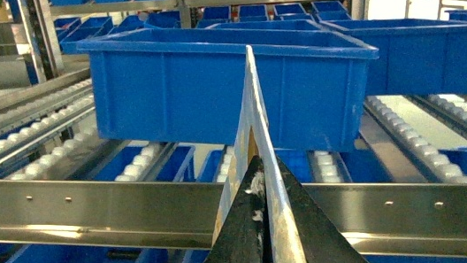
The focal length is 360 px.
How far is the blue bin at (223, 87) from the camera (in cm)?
59.8
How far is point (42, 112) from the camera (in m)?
1.039
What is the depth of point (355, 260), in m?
0.063
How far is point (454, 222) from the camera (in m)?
0.435
